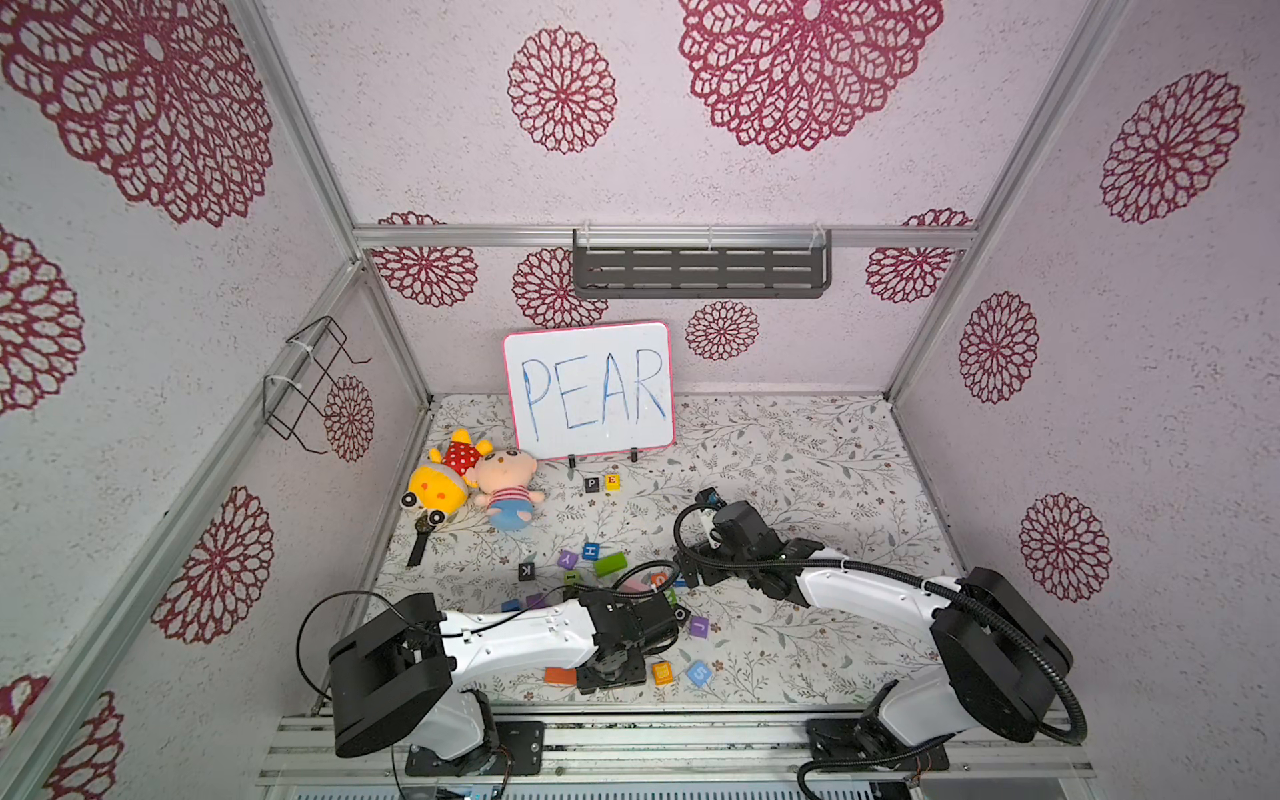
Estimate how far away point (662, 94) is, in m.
0.785
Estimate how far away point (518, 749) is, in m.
0.750
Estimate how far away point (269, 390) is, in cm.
73.0
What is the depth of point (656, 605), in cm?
66.0
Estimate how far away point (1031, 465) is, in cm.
86.0
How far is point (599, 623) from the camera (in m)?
0.578
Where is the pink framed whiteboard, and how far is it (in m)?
(592, 389), 1.062 m
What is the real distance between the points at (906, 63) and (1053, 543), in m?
0.792
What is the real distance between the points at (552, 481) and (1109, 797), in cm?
103.5
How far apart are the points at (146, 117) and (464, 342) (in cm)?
62.9
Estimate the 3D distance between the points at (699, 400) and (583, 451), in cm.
33.2
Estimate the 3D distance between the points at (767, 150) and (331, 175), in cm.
75.4
